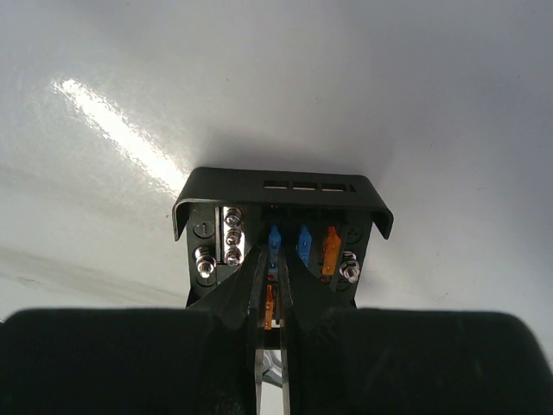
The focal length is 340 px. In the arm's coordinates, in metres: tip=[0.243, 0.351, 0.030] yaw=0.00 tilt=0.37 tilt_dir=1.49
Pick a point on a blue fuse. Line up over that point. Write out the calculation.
Blue fuse: pixel (304, 242)
Spot straight below the gripper: (266, 223)
Error right in the picture ~ 0.015 m
Error up in the picture ~ 0.011 m, after correcting for the viewing angle (in raw pixels, the point is below the landing spot)
Picture right, in the arm's axes = (cos(yaw), sin(yaw)) = (cos(0.00), sin(0.00)) = (1.000, 0.000)
Picture up, in the arm's axes = (-sin(yaw), cos(yaw)) = (0.000, 1.000)
Move = error right * picture right + error up * picture up = 0.015 * (1.000, 0.000) + 0.011 * (0.000, 1.000) = (0.015, 0.011) m
Goal = tip + move = (0.243, 0.351) + (0.015, 0.011) = (0.258, 0.362) m
Length of the move = sqrt(0.015**2 + 0.011**2) = 0.019 m
Already lined up (within 0.02 m)? 0.019 < 0.02, so yes
